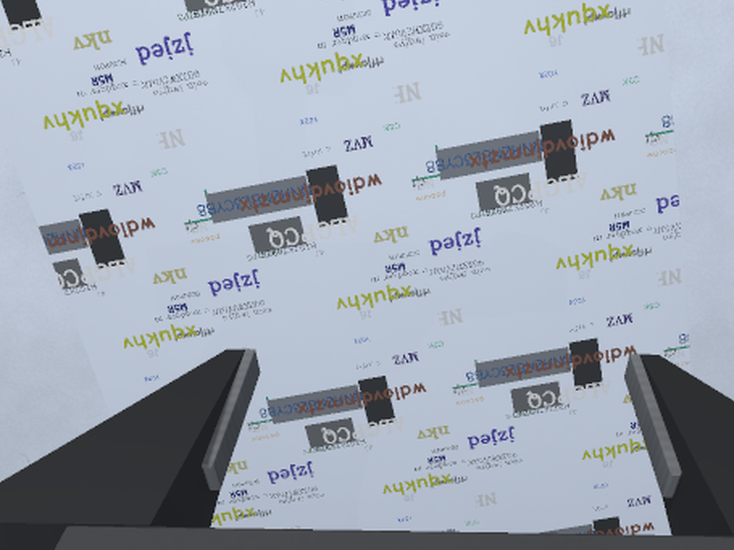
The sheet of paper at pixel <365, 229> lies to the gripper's left.
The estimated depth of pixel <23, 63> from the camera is 19.4 centimetres.
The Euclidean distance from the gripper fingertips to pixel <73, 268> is 15.4 centimetres.
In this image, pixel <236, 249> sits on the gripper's left.
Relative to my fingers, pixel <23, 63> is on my left.
